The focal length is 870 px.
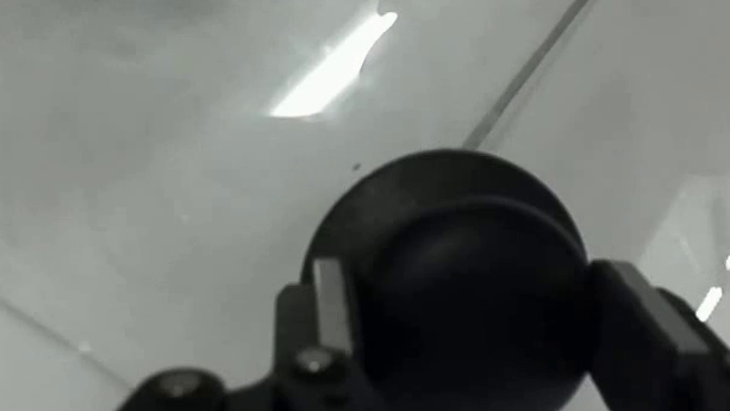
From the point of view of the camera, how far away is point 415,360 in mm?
158

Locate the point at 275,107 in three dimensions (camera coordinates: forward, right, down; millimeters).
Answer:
(238, -25, -27)

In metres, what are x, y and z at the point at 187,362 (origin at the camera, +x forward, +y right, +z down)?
(0.240, -0.050, 0.044)

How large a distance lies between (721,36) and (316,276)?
0.553 ft

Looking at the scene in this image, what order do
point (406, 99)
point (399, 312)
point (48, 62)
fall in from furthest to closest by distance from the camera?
point (406, 99) > point (48, 62) > point (399, 312)

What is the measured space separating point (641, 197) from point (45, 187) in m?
0.171

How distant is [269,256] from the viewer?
0.795 ft

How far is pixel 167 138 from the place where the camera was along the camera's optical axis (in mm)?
233

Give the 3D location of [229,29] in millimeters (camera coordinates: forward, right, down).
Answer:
(233, -37, -47)

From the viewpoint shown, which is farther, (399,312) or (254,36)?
(254,36)

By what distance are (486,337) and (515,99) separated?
0.110 metres

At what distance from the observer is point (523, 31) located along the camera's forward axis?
0.252 m

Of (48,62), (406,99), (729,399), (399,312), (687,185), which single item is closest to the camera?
(729,399)

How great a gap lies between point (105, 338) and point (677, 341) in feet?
0.503

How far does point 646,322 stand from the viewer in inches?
5.80

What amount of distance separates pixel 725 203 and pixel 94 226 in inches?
7.34

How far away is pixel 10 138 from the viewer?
22.3 cm

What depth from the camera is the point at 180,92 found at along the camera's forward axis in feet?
0.761

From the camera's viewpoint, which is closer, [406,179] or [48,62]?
[406,179]

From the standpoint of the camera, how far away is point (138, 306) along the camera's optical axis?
0.772ft

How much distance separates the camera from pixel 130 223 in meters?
0.233

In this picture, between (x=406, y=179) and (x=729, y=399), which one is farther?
(x=406, y=179)

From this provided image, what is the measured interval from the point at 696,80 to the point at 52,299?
0.195m
